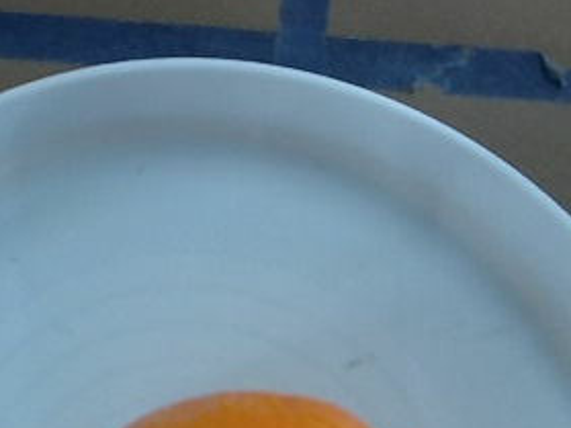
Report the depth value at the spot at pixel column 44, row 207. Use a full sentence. Looking through the camera, the spot at pixel column 44, row 207 is about 182 millimeters away.
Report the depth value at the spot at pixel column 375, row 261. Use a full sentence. Looking through the camera, the spot at pixel column 375, row 261 is about 187 millimeters away.
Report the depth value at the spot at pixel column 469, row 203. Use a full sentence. Looking through the camera, the spot at pixel column 469, row 203 is about 180 millimeters away.
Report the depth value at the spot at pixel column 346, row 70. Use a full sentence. Looking through the camera, the spot at pixel column 346, row 70 is about 192 millimeters away.
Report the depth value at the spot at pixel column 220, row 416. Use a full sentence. Looking through the camera, the spot at pixel column 220, row 416 is about 163 millimeters away.
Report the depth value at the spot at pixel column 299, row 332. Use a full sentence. Looking through the camera, the spot at pixel column 299, row 332 is about 187 millimeters away.
